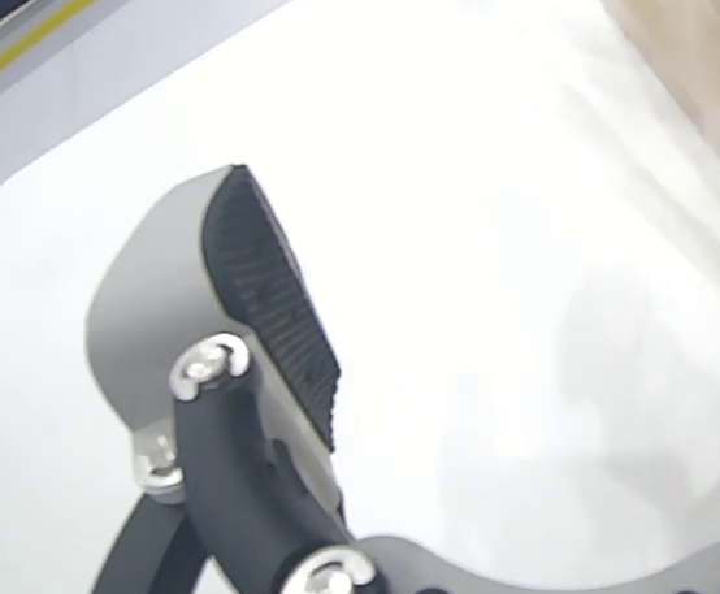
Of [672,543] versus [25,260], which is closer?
[672,543]

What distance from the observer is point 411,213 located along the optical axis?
30.5 cm

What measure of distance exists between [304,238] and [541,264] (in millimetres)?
131

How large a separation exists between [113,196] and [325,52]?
161 millimetres

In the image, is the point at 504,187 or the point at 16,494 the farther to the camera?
the point at 16,494

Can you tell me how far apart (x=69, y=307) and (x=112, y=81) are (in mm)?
1609

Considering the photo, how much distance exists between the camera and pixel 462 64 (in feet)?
1.06

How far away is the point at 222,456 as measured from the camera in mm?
85

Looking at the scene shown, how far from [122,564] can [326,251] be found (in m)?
0.24

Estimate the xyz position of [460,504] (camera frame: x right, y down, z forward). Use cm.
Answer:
(3.7, 7.7, 24.4)

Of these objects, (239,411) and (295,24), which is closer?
(239,411)

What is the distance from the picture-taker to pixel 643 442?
21.1 centimetres

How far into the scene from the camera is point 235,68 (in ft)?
1.41

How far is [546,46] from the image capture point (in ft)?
0.97

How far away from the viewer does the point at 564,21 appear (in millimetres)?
295

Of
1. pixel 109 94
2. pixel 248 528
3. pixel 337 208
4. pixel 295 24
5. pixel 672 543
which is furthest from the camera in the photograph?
pixel 109 94

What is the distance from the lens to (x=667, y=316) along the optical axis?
220mm

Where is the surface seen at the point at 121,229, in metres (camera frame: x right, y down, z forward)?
(-0.139, -0.042, 0.421)

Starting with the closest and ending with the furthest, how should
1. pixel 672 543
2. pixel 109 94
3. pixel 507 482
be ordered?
pixel 672 543 → pixel 507 482 → pixel 109 94

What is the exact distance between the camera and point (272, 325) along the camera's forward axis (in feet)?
0.36

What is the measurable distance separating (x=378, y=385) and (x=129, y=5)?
2.04 m

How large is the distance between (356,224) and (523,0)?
0.504 feet

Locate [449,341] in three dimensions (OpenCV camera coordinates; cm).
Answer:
(3.7, 1.9, 27.0)
